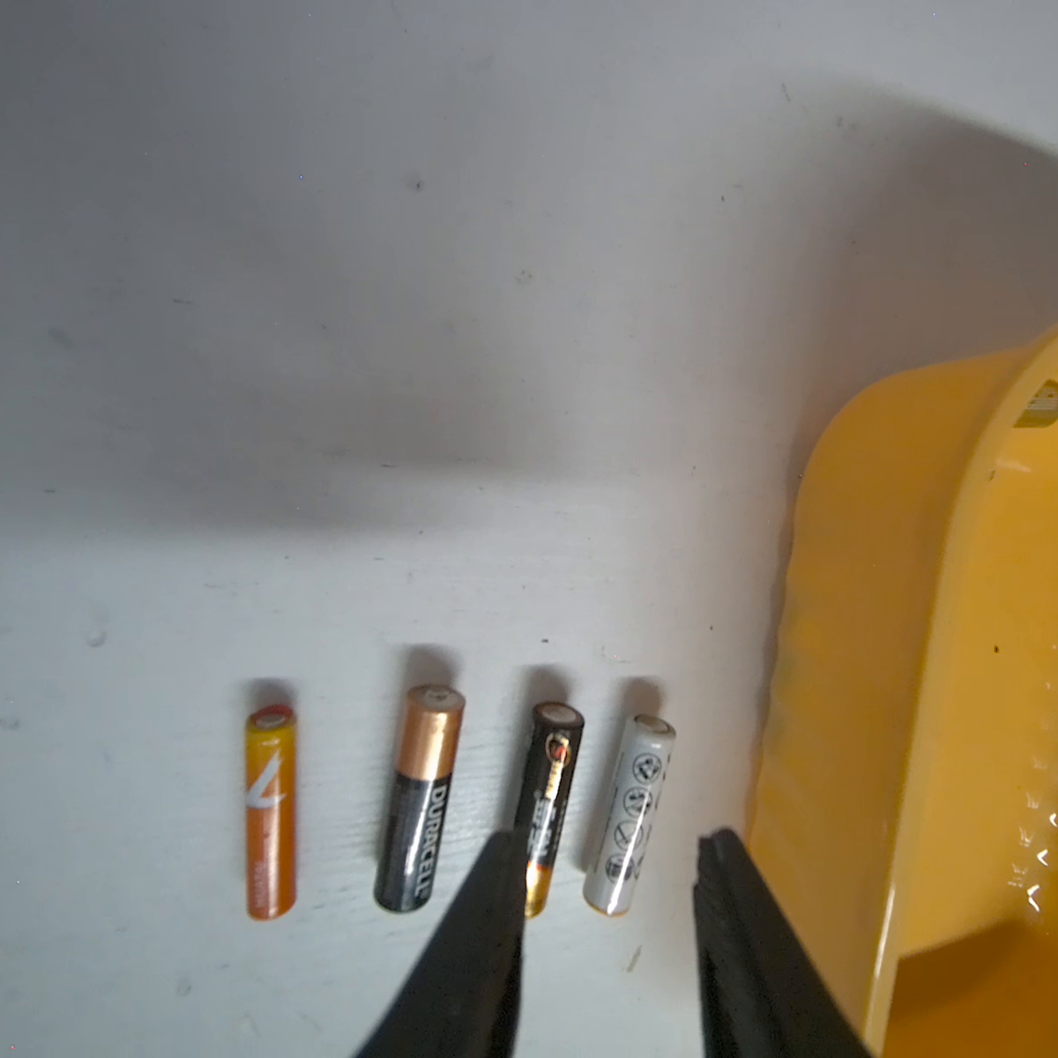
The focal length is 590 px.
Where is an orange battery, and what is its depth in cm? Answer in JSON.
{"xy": [269, 733], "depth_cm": 12.8}
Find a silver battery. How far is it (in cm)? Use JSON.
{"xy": [645, 747], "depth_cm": 15.6}
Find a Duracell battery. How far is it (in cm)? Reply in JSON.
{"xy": [434, 707], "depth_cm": 13.7}
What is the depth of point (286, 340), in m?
0.126
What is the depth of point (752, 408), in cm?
16.5
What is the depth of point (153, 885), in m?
0.133
